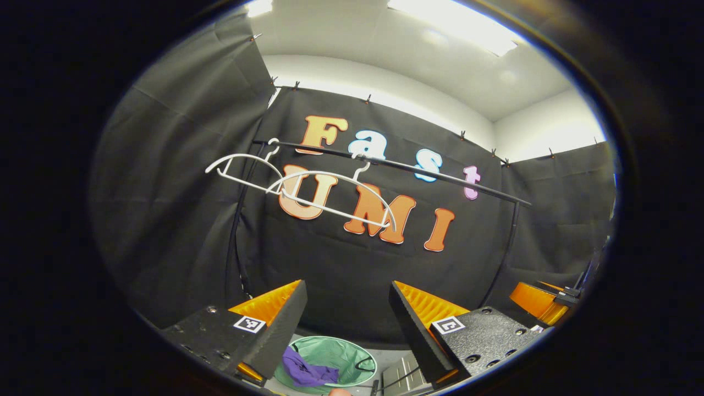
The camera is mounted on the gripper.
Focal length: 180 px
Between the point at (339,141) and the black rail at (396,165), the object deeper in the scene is the point at (339,141).
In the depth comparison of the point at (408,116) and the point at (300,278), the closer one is the point at (300,278).
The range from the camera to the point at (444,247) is ninety centimetres.
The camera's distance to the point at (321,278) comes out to ninety-one centimetres.
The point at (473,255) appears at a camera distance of eighty-three centimetres.
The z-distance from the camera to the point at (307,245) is ninety-three centimetres.
